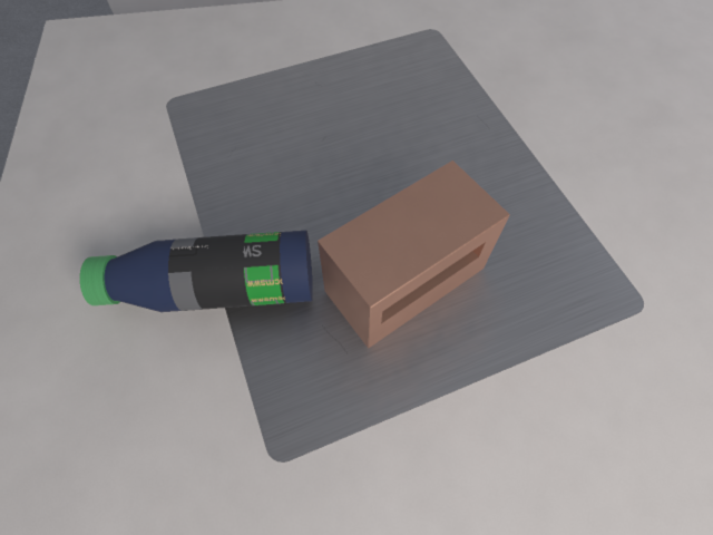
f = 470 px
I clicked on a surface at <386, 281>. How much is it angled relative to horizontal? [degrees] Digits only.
0
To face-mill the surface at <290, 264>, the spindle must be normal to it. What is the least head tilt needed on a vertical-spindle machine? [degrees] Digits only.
25
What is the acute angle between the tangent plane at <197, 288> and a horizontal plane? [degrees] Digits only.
51
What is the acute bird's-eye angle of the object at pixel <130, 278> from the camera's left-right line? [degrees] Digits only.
5
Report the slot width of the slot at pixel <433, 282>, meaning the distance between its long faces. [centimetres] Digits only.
2
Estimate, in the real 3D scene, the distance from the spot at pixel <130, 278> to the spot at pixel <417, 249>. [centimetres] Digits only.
16
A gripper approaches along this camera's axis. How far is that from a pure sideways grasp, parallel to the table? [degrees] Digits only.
62
